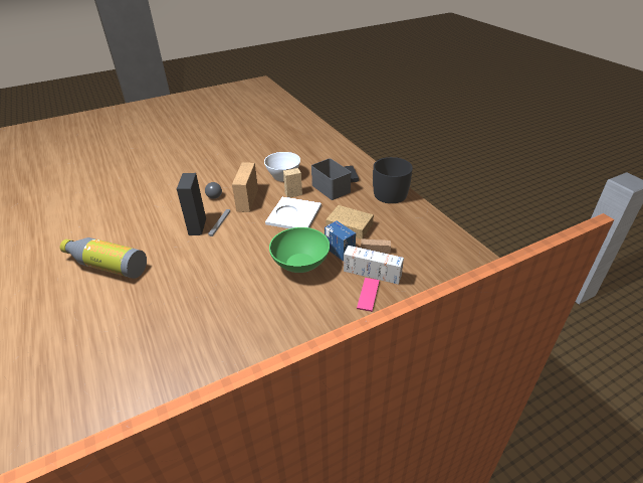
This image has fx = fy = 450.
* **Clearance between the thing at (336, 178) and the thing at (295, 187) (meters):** 0.04 m
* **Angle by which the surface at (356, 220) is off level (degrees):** 0°
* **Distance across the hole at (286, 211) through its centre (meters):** 0.05 m
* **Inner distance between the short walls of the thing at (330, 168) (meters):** 0.09 m
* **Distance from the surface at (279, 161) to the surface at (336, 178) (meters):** 0.22 m
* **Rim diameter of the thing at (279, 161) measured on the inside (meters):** 0.09 m
